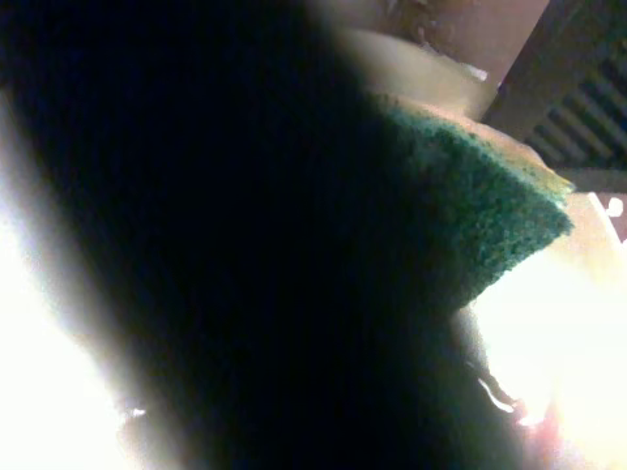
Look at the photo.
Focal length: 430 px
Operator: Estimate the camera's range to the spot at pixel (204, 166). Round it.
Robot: 4 inches
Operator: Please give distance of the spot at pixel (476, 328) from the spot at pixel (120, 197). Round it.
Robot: 4 inches
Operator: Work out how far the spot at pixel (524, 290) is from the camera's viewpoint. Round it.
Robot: 5 inches
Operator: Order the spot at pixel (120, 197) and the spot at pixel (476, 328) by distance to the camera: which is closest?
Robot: the spot at pixel (120, 197)
